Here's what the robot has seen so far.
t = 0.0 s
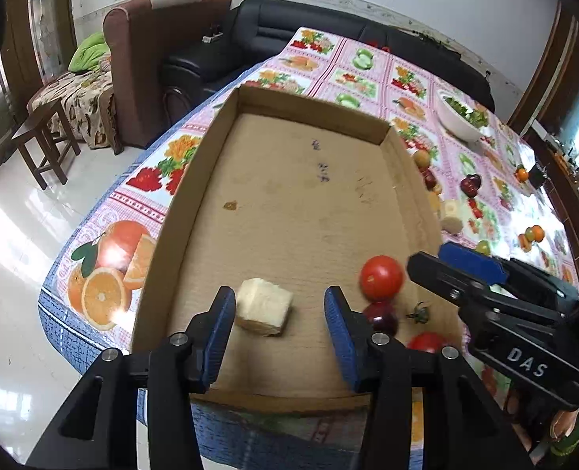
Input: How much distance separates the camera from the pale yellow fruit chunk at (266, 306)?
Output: Roughly 12.9 centimeters from the viewpoint.
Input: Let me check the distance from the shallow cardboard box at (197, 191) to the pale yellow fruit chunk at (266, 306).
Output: That's roughly 10.7 centimeters.
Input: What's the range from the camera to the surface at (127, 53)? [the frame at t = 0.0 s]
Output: I'd estimate 71.0 centimeters.
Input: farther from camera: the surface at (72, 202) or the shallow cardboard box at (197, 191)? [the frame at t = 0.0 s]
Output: My answer is the surface at (72, 202).
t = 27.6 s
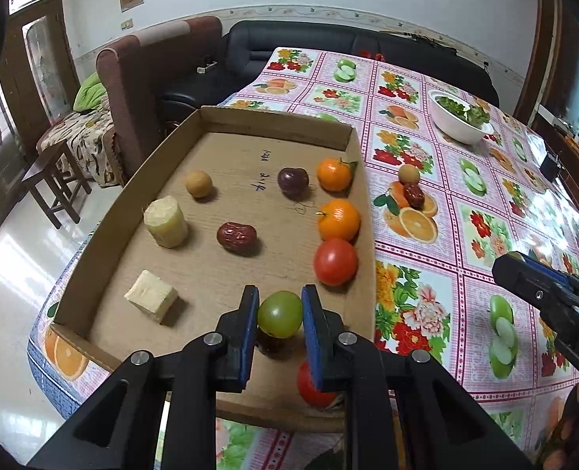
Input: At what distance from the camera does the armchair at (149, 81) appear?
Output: 94.0 centimeters, roughly.
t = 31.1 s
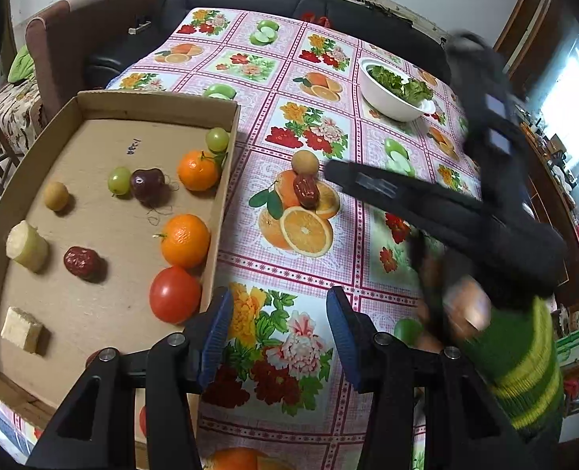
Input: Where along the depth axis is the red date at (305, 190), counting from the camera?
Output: Maybe 21.0 centimeters.
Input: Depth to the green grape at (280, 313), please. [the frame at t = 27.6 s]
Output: Depth: 11.2 centimeters.
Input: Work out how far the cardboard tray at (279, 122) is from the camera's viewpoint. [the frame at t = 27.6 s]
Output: 28.3 centimeters or so.
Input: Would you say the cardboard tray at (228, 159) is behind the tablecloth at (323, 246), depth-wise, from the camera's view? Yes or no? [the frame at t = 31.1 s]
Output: no
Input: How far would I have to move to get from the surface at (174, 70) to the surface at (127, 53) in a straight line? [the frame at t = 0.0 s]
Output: Approximately 29.2 centimeters.
